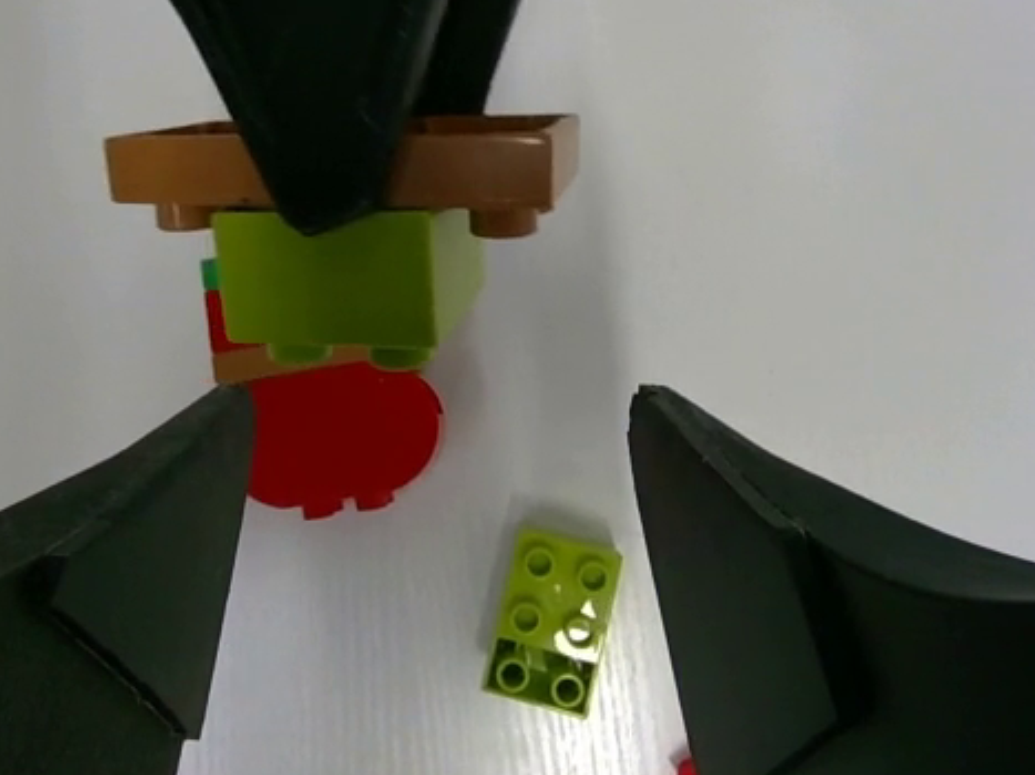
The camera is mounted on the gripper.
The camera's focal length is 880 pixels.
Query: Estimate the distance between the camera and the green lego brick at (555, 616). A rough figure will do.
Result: The depth of the green lego brick at (555, 616) is 10 in.
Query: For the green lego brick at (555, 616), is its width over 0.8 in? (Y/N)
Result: Y
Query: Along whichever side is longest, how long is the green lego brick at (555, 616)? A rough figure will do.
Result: Taking its longest dimension, the green lego brick at (555, 616) measures about 2 in.
